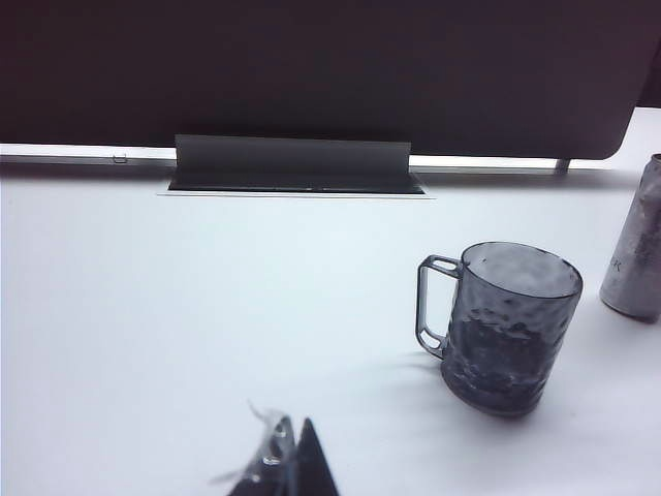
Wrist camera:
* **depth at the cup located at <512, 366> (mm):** 304
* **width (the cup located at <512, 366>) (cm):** 10.1
